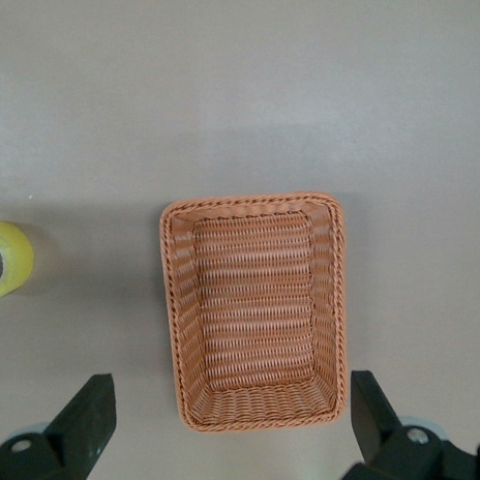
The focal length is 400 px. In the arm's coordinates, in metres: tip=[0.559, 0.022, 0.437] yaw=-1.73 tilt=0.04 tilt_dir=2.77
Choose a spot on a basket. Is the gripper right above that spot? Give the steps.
Basket: at (253, 263)
Going straight down, the gripper lands at: (252, 229)
Gap right in the picture ~ 0.002 m
Gap up in the picture ~ -0.051 m
Picture right, in the arm's axes = (cos(yaw), sin(yaw)) = (cos(-1.73), sin(-1.73)) = (-0.159, -0.987)
Picture up, in the arm's axes = (-sin(yaw), cos(yaw)) = (0.987, -0.159)
Move = gap right * picture right + gap up * picture up = 0.002 * (-0.159, -0.987) + (-0.051) * (0.987, -0.159) = (-0.051, 0.006) m
New position = tip + move = (0.559, 0.022) + (-0.051, 0.006) = (0.508, 0.028) m
Length of the move = sqrt((-0.051)**2 + 0.006**2) = 0.051 m
Lined up (within 0.02 m)? 0.051 >= 0.02, so no
